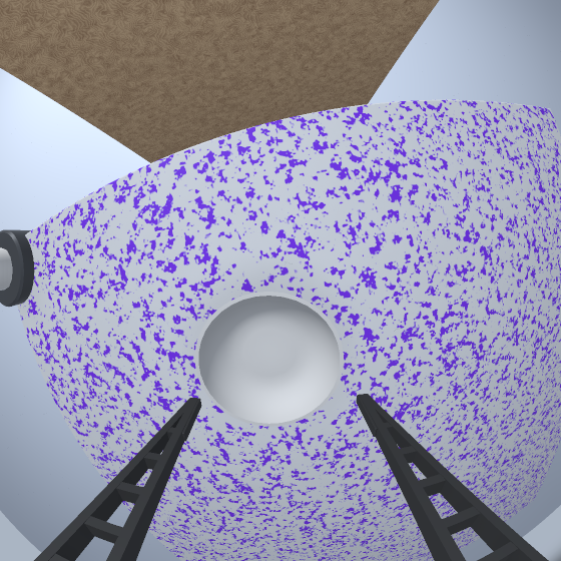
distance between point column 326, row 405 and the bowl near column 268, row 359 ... 75 millimetres.
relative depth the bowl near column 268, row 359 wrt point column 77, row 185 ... -611 millimetres.
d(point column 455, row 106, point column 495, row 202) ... 112 millimetres.
